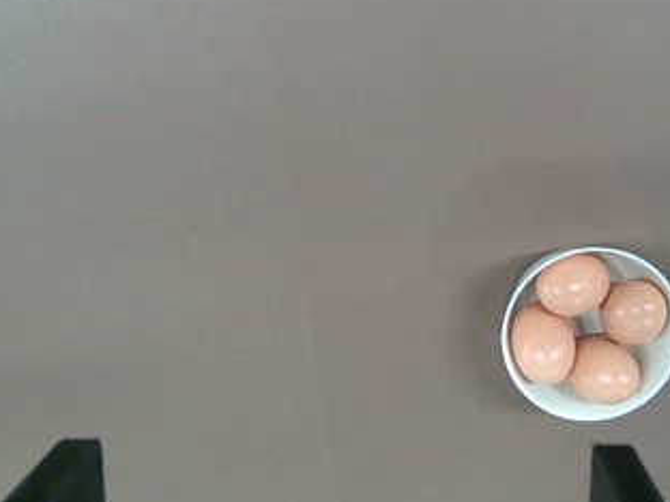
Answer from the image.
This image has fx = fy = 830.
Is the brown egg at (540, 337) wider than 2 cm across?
Yes
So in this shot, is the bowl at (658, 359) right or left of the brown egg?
right
